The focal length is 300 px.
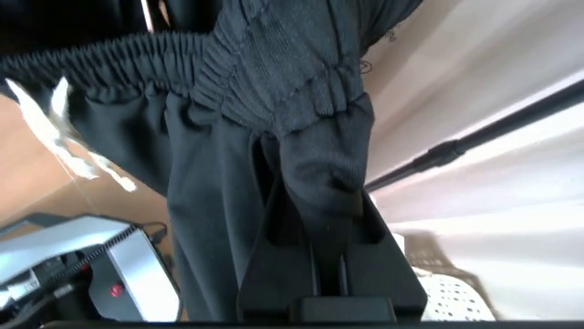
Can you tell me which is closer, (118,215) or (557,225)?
(557,225)

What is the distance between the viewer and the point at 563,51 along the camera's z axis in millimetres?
436

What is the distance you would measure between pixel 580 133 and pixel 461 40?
26.9 centimetres

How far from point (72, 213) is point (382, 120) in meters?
1.036

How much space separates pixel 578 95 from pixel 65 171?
4.124 ft

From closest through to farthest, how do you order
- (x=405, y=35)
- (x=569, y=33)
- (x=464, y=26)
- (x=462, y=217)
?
(x=569, y=33)
(x=464, y=26)
(x=405, y=35)
(x=462, y=217)

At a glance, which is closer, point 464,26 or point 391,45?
point 464,26

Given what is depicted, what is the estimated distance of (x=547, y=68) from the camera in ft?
1.509

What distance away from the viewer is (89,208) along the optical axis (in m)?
0.974

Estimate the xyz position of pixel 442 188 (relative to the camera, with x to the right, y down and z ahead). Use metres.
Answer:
(0.458, 0.071, 0.887)

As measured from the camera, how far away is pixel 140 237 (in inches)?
33.26

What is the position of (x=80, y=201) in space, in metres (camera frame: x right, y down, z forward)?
(-0.694, 0.120, 0.968)

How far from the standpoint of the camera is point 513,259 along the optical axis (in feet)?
2.539

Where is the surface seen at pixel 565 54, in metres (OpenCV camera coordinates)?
(0.410, -0.165, 0.434)

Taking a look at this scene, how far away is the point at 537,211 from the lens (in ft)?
2.077

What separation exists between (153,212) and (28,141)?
1.544 feet

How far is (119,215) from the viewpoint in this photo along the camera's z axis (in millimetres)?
989

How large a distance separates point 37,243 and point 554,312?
136.2cm

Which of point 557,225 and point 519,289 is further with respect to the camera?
point 519,289

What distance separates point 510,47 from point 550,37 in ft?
0.211

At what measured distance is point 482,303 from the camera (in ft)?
3.124

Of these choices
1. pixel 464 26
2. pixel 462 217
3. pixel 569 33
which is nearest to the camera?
pixel 569 33

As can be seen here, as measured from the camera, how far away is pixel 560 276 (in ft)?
2.261
